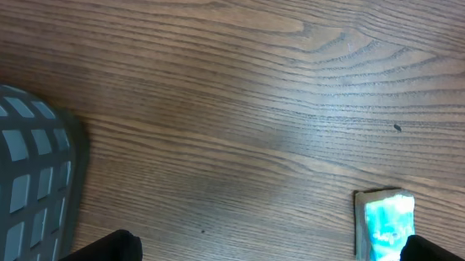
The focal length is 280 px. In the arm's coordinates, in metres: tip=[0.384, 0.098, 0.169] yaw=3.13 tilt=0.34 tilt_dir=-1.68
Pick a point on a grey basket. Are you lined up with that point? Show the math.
Grey basket: at (42, 137)
Where the gripper would land: (262, 163)
Offset right in the picture ≈ -0.150 m
Offset up in the picture ≈ 0.030 m
Picture right, in the arm's axes = (cos(yaw), sin(yaw)) = (cos(3.13), sin(3.13)) = (-1.000, 0.012)
Picture up, in the arm's axes = (-sin(yaw), cos(yaw)) = (-0.012, -1.000)
Move = offset right × picture right + offset up × picture up = -0.150 × (-1.000, 0.012) + 0.030 × (-0.012, -1.000) = (0.150, -0.032) m
New position = tip + move = (0.384, 0.098) + (0.150, -0.032) = (0.534, 0.066) m
Length of the move = √(0.150² + (-0.032)²) = 0.153 m
Lined up (within 0.02 m)? 0.153 ≥ 0.02, so no
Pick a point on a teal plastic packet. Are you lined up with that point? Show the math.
Teal plastic packet: at (383, 207)
Where the gripper would land: (262, 163)
Offset right in the picture ≈ 0.110 m
Offset up in the picture ≈ -0.036 m
Picture right, in the arm's axes = (cos(yaw), sin(yaw)) = (cos(3.13), sin(3.13)) = (-1.000, 0.012)
Picture up, in the arm's axes = (-sin(yaw), cos(yaw)) = (-0.012, -1.000)
Move = offset right × picture right + offset up × picture up = 0.110 × (-1.000, 0.012) + (-0.036) × (-0.012, -1.000) = (-0.110, 0.037) m
New position = tip + move = (0.384, 0.098) + (-0.110, 0.037) = (0.274, 0.135) m
Length of the move = √((-0.110)² + 0.037²) = 0.116 m
Lined up (within 0.02 m)? 0.116 ≥ 0.02, so no
